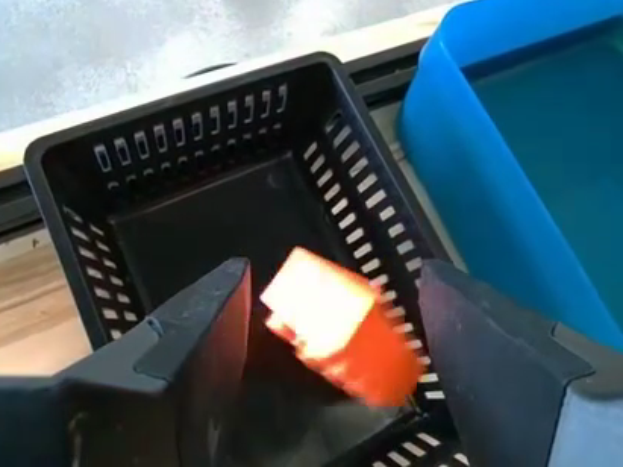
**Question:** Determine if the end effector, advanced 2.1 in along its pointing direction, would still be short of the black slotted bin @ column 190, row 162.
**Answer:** Yes.

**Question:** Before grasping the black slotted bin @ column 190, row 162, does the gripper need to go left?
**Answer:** Yes.

